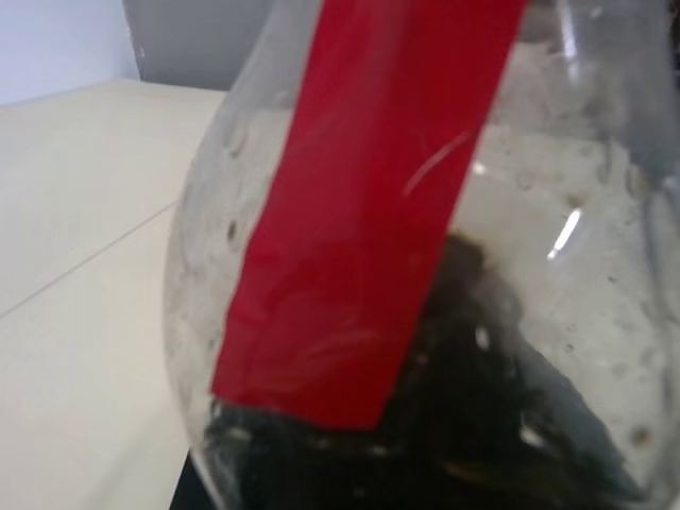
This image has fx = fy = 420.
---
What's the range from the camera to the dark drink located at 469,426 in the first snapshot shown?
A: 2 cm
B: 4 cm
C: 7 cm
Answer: C: 7 cm
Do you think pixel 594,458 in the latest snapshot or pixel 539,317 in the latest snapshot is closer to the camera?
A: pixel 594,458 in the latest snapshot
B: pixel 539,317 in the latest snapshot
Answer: A: pixel 594,458 in the latest snapshot
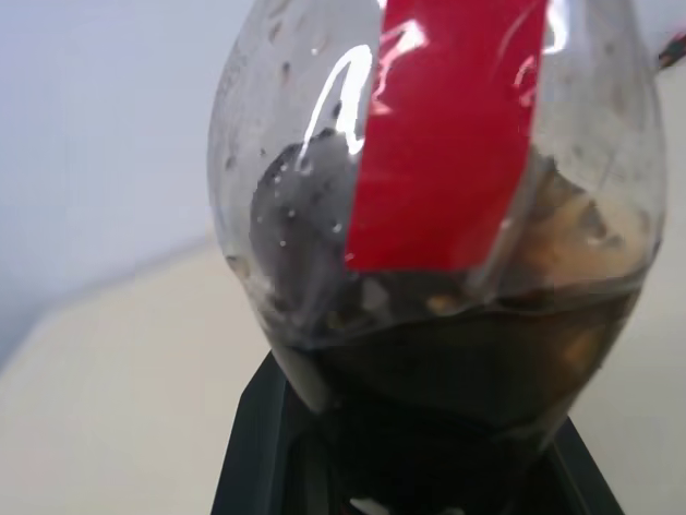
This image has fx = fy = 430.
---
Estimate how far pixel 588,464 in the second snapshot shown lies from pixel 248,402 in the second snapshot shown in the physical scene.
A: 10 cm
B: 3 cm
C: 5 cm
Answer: C: 5 cm
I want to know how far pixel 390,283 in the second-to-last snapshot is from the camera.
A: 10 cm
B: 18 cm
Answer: A: 10 cm
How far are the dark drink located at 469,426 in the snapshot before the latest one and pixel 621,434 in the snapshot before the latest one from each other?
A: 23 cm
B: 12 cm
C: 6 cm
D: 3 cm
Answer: C: 6 cm
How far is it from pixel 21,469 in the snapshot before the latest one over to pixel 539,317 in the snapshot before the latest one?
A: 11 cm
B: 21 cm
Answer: B: 21 cm
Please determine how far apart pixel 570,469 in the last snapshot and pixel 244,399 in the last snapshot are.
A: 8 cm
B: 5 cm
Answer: B: 5 cm
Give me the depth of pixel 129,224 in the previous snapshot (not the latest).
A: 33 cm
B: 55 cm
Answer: A: 33 cm
